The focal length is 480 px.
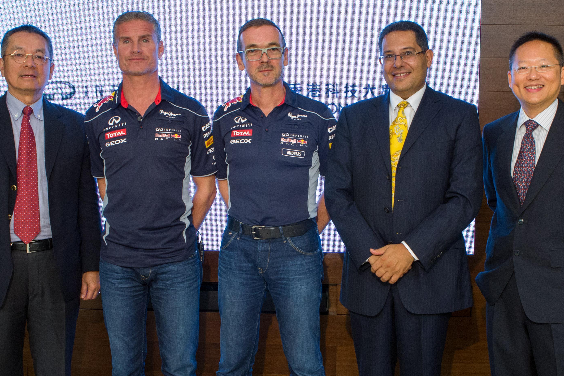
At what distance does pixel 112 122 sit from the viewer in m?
2.15

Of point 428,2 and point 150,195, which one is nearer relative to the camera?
point 150,195

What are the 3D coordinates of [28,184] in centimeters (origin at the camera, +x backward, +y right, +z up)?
(-207, -110, 2)

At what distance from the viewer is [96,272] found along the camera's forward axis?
2252 mm

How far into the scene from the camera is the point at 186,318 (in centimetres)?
215

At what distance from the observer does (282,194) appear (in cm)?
210

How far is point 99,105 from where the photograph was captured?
2233mm

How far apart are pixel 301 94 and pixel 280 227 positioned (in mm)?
913

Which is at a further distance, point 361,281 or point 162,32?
point 162,32

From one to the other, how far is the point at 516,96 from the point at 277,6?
1.36 m

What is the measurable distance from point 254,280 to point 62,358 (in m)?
0.92

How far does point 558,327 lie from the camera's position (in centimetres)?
191

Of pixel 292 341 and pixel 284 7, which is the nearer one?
pixel 292 341

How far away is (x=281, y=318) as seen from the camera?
2164mm

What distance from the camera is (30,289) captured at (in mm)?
2074

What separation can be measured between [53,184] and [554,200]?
2111 mm

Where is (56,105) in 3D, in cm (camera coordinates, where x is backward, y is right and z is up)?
(-228, -108, 40)

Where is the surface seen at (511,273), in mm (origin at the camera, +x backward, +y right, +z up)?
(-1979, 949, -353)

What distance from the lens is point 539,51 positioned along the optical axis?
6.52ft

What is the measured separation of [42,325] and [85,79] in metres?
1.38

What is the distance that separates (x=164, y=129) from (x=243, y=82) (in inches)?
28.6
